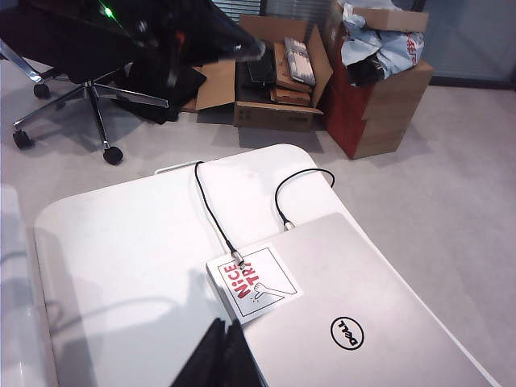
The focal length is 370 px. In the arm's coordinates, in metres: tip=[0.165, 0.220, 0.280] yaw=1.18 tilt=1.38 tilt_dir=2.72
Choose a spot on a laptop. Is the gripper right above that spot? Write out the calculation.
Laptop: at (353, 326)
Going straight down, the gripper lands: below the image
Gap right in the image ≈ 0.168 m
Gap up in the image ≈ 0.174 m
Image right, in the arm's axes = (cos(yaw), sin(yaw)) = (cos(1.18), sin(1.18)) = (0.381, 0.925)
Image up, in the arm's axes = (-sin(yaw), cos(yaw)) = (-0.925, 0.381)
Move = gap right * image right + gap up * image up = 0.168 * (0.381, 0.925) + 0.174 * (-0.925, 0.381) = (-0.097, 0.222) m
New position = tip + move = (0.165, 0.220) + (-0.097, 0.222) = (0.068, 0.442) m
Length of the move = sqrt((-0.097)^2 + 0.222^2) = 0.242 m
Lined up (within 0.02 m)? 0.242 >= 0.02, so no
